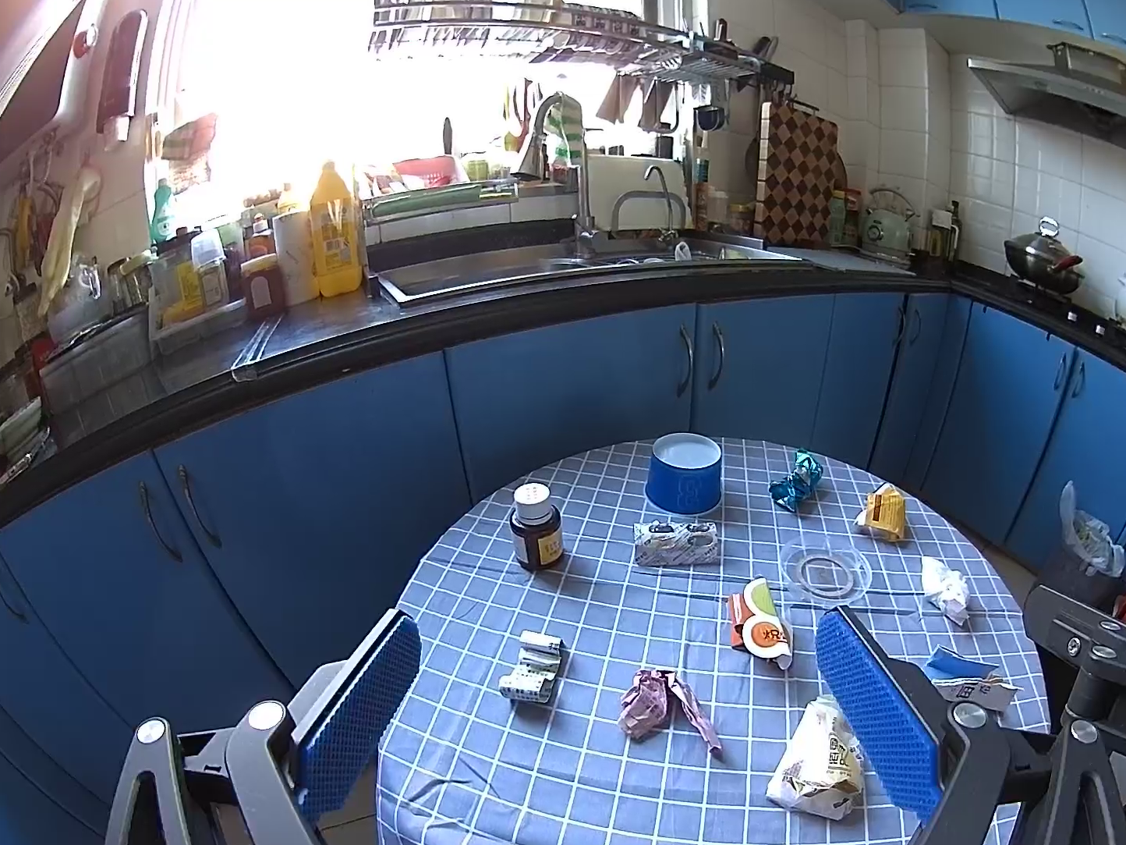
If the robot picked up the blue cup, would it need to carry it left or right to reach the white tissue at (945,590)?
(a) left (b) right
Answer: b
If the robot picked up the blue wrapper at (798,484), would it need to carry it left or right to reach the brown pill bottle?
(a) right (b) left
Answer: b
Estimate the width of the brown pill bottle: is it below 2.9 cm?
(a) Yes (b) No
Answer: b
